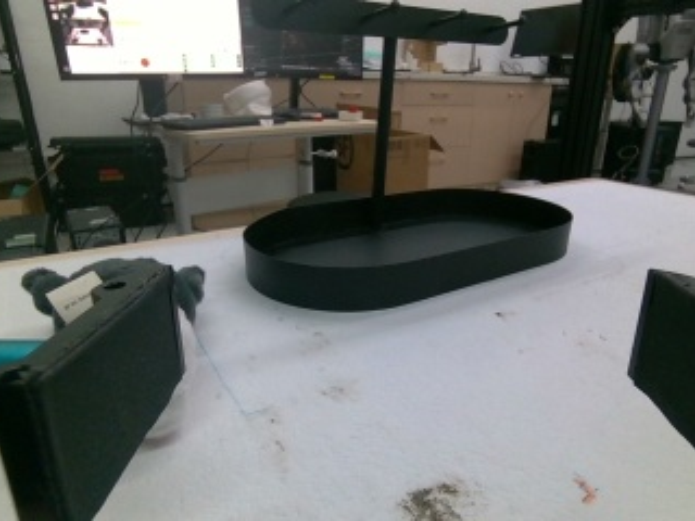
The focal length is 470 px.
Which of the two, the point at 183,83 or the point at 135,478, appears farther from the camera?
the point at 183,83

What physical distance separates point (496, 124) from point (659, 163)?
1509mm

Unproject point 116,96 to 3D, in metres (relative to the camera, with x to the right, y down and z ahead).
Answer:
(-1.275, -0.906, 2.617)

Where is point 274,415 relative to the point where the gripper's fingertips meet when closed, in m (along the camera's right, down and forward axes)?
(-0.044, 0.060, 0.091)

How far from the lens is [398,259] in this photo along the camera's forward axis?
0.38m

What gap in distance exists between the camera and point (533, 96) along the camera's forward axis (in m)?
3.17

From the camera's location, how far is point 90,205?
246.7 cm

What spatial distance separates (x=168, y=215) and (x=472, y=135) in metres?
1.93

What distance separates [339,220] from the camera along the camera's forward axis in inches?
17.32

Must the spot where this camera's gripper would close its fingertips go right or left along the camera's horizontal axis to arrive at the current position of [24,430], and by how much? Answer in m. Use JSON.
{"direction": "left", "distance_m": 0.049}

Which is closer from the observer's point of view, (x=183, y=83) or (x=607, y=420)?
(x=607, y=420)

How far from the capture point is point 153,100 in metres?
1.66

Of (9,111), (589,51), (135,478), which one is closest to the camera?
(135,478)

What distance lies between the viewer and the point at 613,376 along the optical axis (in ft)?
0.76

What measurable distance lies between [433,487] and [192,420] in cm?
10.3

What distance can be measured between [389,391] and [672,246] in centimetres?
35.0

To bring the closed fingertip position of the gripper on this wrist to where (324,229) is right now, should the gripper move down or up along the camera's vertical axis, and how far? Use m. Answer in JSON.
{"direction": "up", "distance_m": 0.036}

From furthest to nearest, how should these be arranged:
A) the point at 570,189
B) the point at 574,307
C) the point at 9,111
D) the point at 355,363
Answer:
the point at 9,111, the point at 570,189, the point at 574,307, the point at 355,363

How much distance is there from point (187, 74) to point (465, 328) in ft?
5.35

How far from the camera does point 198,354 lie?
248mm

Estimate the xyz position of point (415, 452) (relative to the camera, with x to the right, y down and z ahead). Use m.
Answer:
(0.027, 0.075, 0.183)

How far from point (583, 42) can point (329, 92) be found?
1.09 meters

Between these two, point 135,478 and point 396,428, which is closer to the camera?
point 135,478

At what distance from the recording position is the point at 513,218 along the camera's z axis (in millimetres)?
483

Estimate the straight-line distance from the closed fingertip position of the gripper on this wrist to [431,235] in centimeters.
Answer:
33.7

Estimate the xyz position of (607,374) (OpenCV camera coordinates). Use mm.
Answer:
(130, 57, 232)

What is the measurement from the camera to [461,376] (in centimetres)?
23.1
